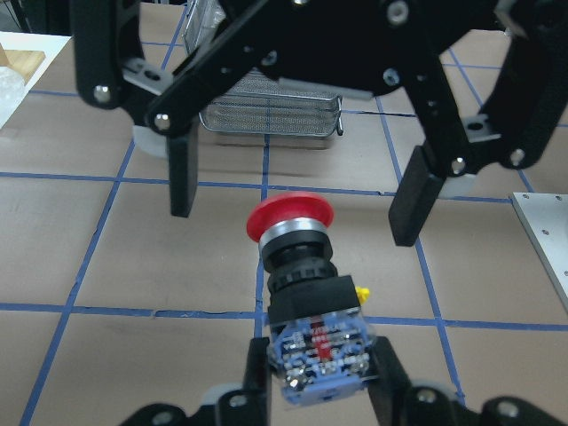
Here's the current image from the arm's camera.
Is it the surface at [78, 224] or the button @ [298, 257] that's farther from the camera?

the surface at [78, 224]

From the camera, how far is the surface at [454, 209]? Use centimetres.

69 centimeters

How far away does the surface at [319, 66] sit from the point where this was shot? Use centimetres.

12 centimeters

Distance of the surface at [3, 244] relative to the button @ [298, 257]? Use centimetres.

57 centimeters

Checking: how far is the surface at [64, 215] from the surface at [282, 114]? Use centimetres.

42 centimeters

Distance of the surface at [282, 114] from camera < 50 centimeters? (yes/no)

no

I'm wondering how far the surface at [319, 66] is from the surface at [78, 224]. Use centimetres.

58 centimeters

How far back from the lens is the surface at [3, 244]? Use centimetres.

57 centimeters

